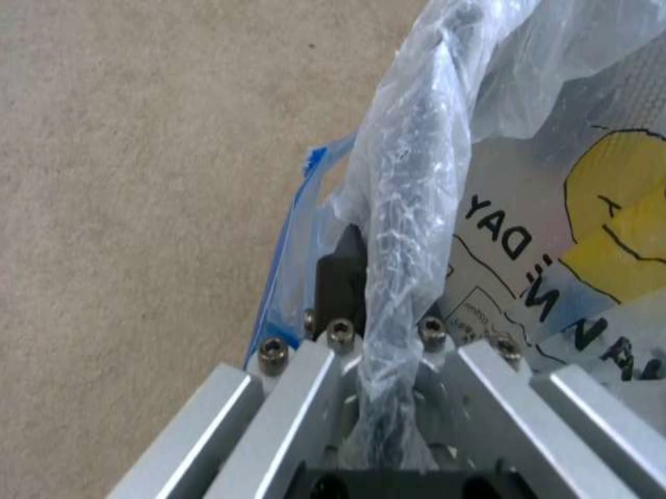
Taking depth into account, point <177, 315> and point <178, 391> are 0.066 metres apart.
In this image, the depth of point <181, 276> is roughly 0.413 metres.
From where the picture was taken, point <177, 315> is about 0.398 metres away.
